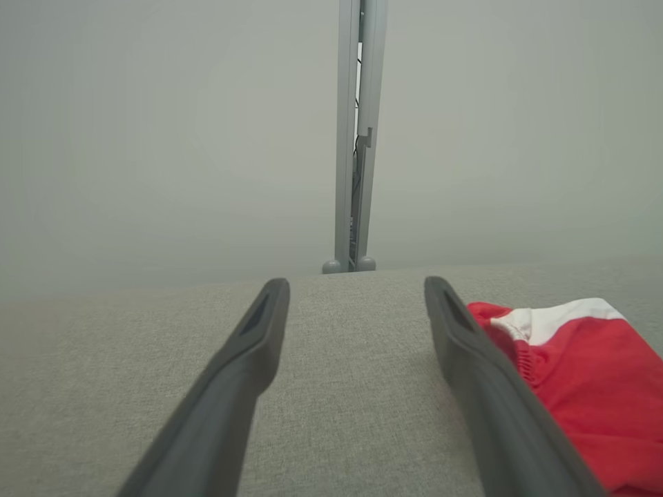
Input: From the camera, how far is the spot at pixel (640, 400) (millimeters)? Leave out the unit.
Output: 188
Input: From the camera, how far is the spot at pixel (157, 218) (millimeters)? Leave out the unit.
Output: 643
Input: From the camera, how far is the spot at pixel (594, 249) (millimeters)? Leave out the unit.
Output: 784
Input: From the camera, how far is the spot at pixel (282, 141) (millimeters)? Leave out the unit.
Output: 611
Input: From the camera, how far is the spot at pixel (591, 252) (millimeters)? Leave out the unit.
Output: 788
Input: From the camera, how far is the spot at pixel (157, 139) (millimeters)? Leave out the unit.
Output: 587
